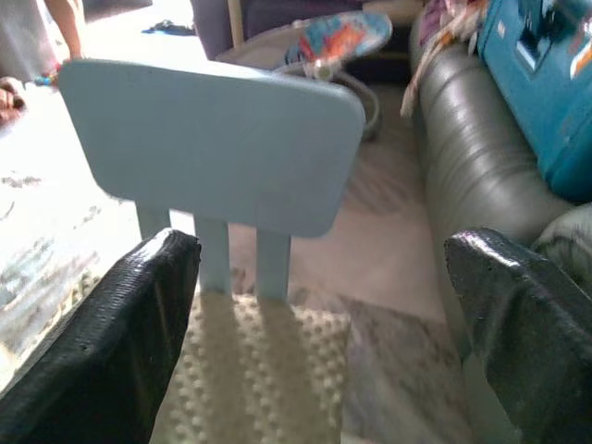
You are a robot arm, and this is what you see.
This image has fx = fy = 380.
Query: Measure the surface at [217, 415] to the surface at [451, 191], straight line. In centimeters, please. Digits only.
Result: 58
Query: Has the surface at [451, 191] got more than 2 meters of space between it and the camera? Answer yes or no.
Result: No.
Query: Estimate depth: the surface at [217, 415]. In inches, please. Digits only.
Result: 18
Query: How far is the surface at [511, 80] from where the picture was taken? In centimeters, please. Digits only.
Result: 72
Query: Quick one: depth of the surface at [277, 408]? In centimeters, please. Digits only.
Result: 45
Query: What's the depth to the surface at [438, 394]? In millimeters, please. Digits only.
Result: 812
